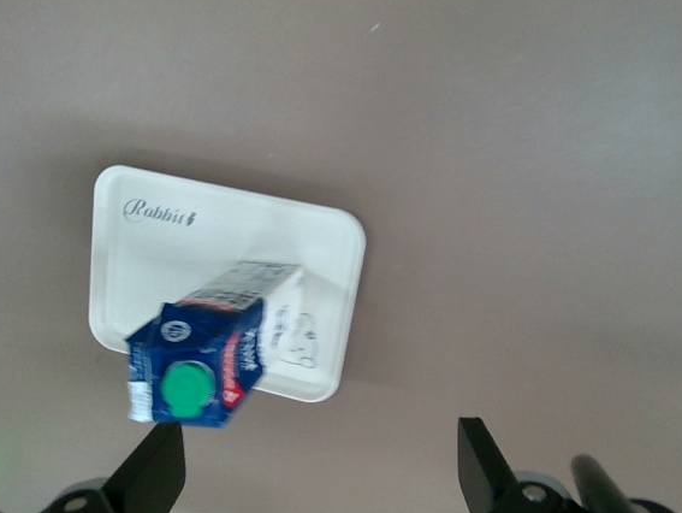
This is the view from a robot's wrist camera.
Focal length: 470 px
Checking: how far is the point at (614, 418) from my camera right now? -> 18.5 inches
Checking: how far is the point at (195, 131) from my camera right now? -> 19.5 inches
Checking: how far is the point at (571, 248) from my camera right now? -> 17.4 inches
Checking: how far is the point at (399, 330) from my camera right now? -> 19.5 inches
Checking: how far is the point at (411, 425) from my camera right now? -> 20.3 inches
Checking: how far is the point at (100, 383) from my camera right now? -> 23.3 inches
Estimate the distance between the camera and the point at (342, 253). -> 19.2 inches
